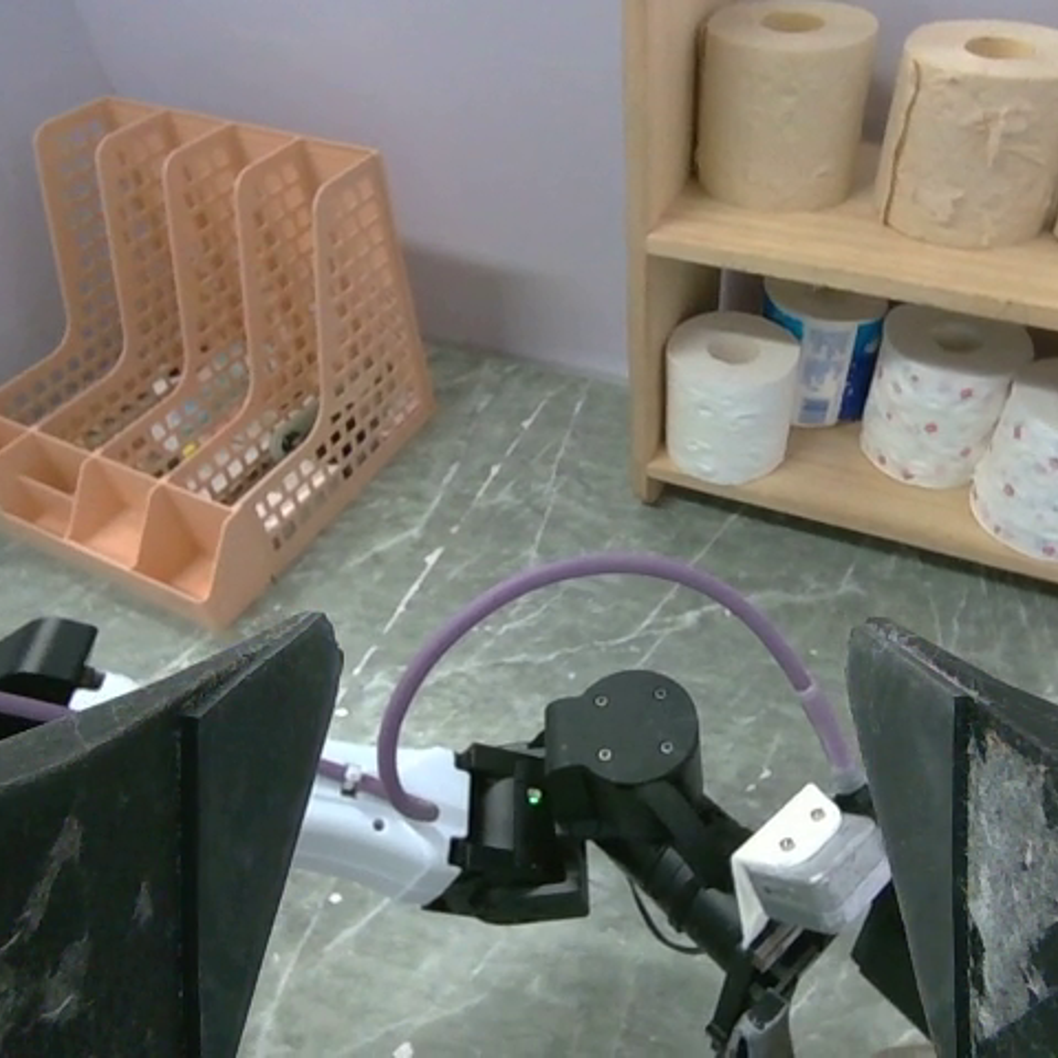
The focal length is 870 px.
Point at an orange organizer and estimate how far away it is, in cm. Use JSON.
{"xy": [195, 501], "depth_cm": 70.5}
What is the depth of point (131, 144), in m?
0.771
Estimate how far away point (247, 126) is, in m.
0.756
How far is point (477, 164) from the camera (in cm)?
84.1
